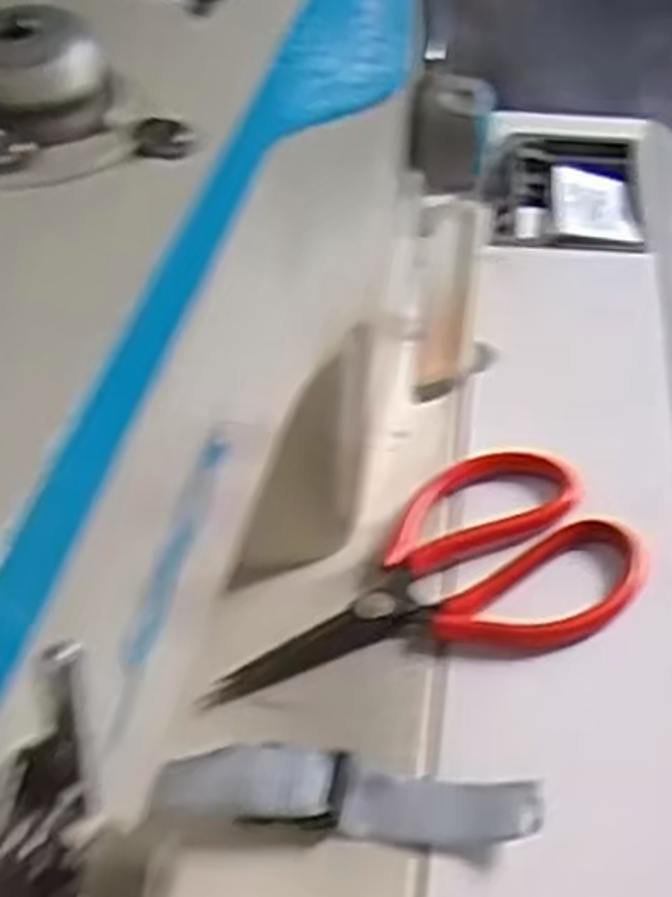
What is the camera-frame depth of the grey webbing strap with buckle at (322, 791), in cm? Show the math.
Edge pixels: (158, 773), (542, 818)
Real span parallel to the image plane ≈ 12.3 cm
Span in the image = √((542 − 158)² + (818 − 773)²) = 387 px
Focal length ≈ 1220 px
Depth = focal length × real span ÷ span in the image = 1220 × 12.3 ÷ 387 = 38.8 cm
